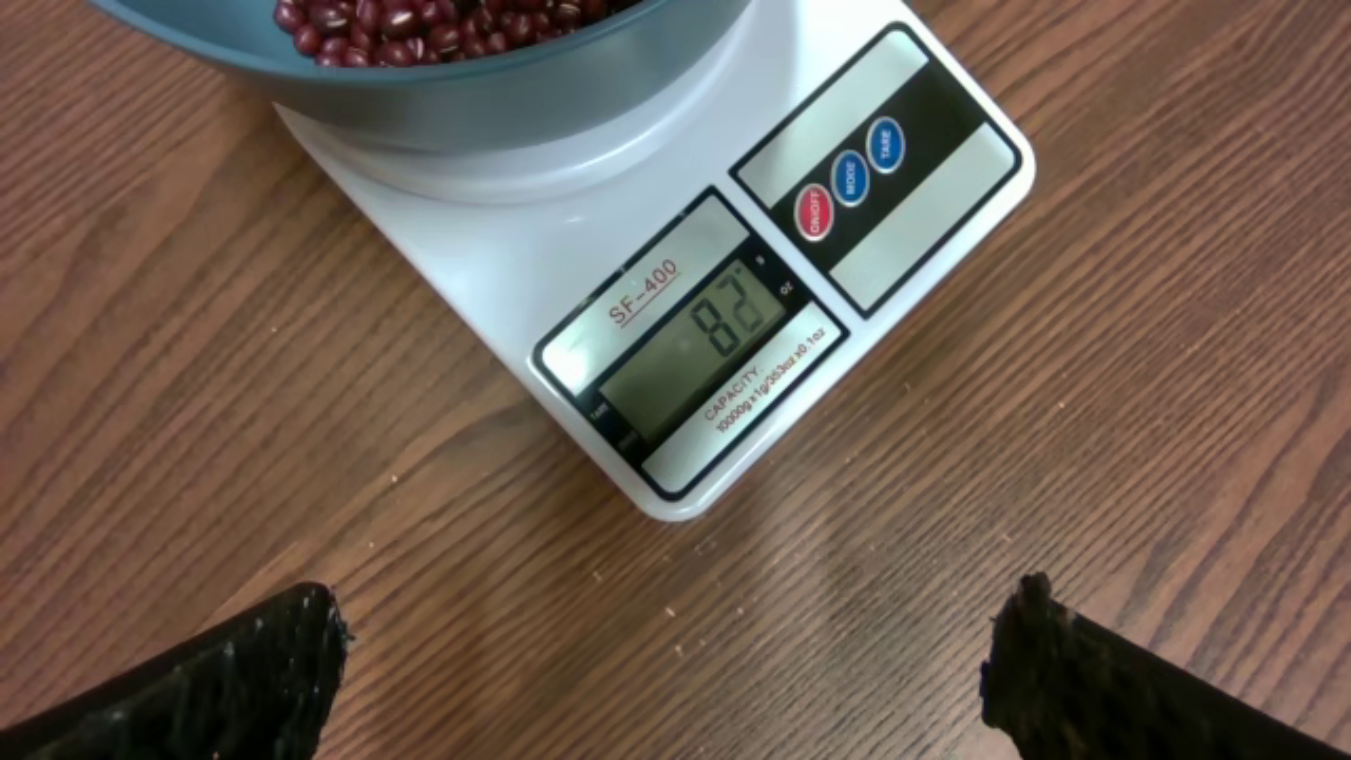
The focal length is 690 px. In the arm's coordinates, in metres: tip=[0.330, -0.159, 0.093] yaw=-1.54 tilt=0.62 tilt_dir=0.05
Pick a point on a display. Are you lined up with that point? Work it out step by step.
Display: pixel (729, 315)
Spot straight below the gripper: (678, 558)
Error right in the picture ≈ 0.013 m
Error up in the picture ≈ 0.065 m
Picture right, in the arm's axes = (cos(yaw), sin(yaw)) = (cos(-1.54), sin(-1.54)) = (0.031, -1.000)
Picture up, in the arm's axes = (-sin(yaw), cos(yaw)) = (1.000, 0.031)
Move = error right × picture right + error up × picture up = 0.013 × (0.031, -1.000) + 0.065 × (1.000, 0.031) = (0.065, -0.011) m
Target = tip + move = (0.330, -0.159) + (0.065, -0.011) = (0.395, -0.170) m
Distance to move = √(0.065² + (-0.011)²) = 0.066 m
Lined up (within 0.02 m)? 0.066 ≥ 0.02, so no
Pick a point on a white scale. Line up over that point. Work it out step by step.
White scale: pixel (682, 256)
Spot straight below the gripper: (678, 558)
Error right in the picture ≈ 0.000 m
Error up in the picture ≈ 0.080 m
Picture right, in the arm's axes = (cos(yaw), sin(yaw)) = (cos(-1.54), sin(-1.54)) = (0.031, -1.000)
Picture up, in the arm's axes = (-sin(yaw), cos(yaw)) = (1.000, 0.031)
Move = error right × picture right + error up × picture up = 0.000 × (0.031, -1.000) + 0.080 × (1.000, 0.031) = (0.080, 0.002) m
Target = tip + move = (0.330, -0.159) + (0.080, 0.002) = (0.410, -0.157) m
Distance to move = √(0.080² + 0.002²) = 0.080 m
Lined up before the move (within 0.02 m)? 0.080 ≥ 0.02, so no
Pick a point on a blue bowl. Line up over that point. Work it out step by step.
Blue bowl: pixel (533, 96)
Spot straight below the gripper: (678, 558)
Error right in the picture ≈ -0.026 m
Error up in the picture ≈ 0.087 m
Picture right, in the arm's axes = (cos(yaw), sin(yaw)) = (cos(-1.54), sin(-1.54)) = (0.031, -1.000)
Picture up, in the arm's axes = (-sin(yaw), cos(yaw)) = (1.000, 0.031)
Move = error right × picture right + error up × picture up = -0.026 × (0.031, -1.000) + 0.087 × (1.000, 0.031) = (0.086, 0.029) m
Target = tip + move = (0.330, -0.159) + (0.086, 0.029) = (0.416, -0.130) m
Distance to move = √(0.086² + 0.029²) = 0.091 m
Lined up before the move (within 0.02 m)? 0.091 ≥ 0.02, so no
